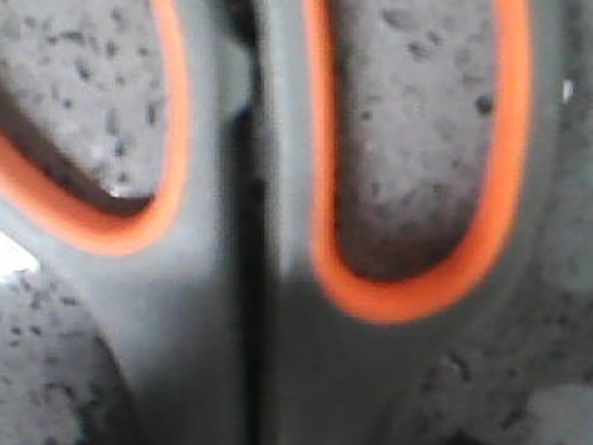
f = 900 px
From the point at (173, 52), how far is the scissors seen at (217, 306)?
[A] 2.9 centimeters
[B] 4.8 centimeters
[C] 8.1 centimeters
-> A
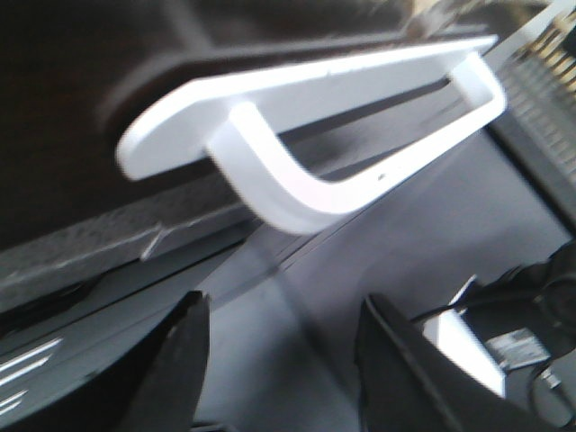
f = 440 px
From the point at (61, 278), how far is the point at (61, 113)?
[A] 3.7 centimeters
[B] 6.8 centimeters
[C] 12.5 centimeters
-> B
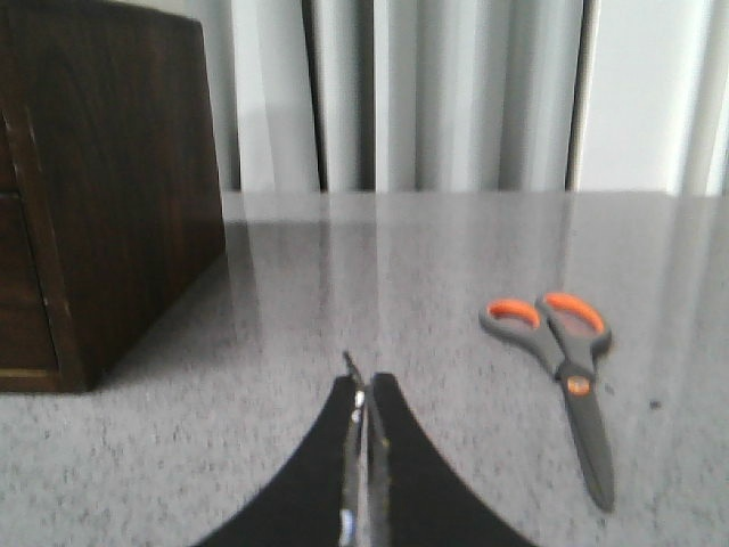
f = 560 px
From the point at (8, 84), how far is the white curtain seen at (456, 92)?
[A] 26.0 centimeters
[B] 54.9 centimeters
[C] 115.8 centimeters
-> B
